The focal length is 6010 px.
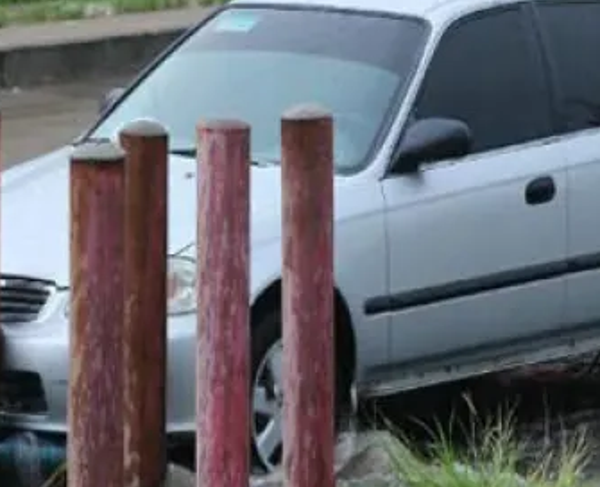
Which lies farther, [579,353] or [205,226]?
[579,353]

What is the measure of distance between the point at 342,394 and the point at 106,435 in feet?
16.8

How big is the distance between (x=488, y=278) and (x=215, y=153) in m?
5.25

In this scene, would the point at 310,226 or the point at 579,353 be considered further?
the point at 579,353

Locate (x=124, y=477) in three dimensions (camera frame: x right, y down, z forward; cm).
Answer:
(-44, 58, 1493)

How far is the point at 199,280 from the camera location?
14.4 m

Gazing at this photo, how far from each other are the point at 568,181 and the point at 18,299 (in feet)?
9.76

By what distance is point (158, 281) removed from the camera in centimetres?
1527

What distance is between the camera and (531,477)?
51.9 ft

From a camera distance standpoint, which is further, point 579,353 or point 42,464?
point 579,353

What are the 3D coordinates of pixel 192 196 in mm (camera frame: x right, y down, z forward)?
(-331, -146, 18475)

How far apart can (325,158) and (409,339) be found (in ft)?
14.6

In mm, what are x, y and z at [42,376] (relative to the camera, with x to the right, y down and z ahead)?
(-737, 381, 17151)

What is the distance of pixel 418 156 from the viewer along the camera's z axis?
19.1 metres

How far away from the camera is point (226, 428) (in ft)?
47.0

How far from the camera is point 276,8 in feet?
68.1

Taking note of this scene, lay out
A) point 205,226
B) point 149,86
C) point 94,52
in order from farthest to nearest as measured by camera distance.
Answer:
point 94,52 > point 149,86 > point 205,226

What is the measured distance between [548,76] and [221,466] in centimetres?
637

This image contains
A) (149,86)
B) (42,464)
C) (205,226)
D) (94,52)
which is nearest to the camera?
(205,226)

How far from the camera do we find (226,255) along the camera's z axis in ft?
46.8

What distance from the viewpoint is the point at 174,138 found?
19748mm

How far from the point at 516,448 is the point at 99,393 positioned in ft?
15.5

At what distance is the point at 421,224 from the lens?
19.0 metres
